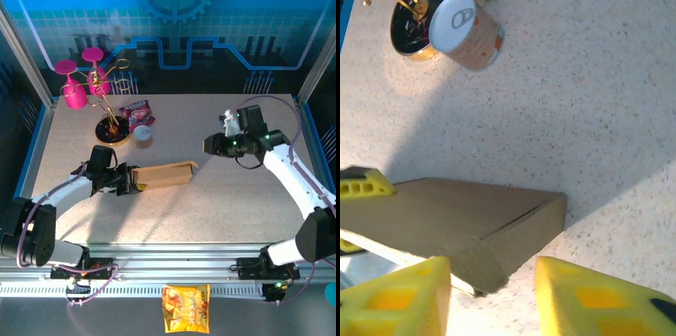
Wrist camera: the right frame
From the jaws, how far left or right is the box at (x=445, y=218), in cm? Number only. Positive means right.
-3.6
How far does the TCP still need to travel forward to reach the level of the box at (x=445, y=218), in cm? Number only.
11.5
